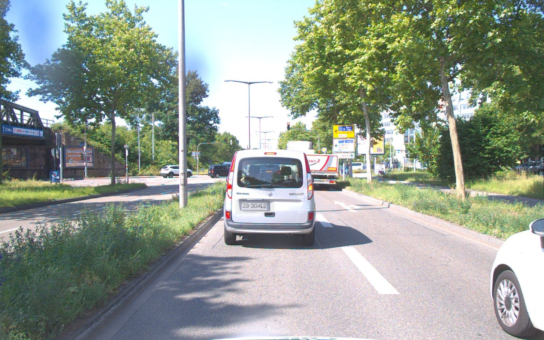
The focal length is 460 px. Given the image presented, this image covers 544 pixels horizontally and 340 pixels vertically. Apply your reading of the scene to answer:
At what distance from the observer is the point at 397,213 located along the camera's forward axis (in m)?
15.4

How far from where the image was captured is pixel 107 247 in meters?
5.66

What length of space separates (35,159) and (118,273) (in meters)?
63.2

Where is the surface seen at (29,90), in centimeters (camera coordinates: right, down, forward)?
(-1705, -507, 3161)

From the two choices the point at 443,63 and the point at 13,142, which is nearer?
the point at 443,63

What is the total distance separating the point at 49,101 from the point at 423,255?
29.5 metres

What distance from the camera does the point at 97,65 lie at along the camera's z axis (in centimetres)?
2888

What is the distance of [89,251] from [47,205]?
16684mm

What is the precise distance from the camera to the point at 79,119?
3309 cm

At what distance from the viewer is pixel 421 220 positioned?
44.3 ft

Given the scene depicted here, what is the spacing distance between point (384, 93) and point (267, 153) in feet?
66.8

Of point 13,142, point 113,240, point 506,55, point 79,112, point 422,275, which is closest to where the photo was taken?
point 113,240

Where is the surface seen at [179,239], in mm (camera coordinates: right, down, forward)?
(-1730, 1234, 8145)

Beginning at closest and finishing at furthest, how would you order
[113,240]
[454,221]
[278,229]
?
1. [113,240]
2. [278,229]
3. [454,221]

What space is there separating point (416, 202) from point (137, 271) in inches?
424

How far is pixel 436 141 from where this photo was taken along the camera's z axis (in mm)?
40849

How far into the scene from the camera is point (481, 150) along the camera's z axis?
31.7 m

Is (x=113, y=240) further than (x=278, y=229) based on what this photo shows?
No

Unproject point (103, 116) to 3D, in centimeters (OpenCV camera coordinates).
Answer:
(-1314, -368, 3469)

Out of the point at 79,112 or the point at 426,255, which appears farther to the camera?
the point at 79,112

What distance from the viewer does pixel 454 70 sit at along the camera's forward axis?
17367 mm

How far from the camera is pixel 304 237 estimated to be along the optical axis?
8276 millimetres

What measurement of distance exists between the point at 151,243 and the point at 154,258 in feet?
2.12
